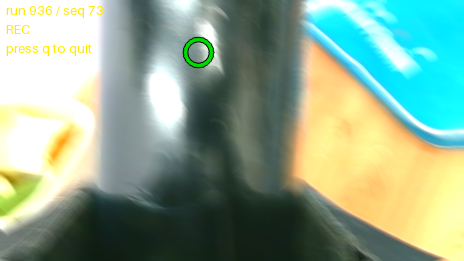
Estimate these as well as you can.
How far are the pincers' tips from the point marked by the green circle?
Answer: 64 mm
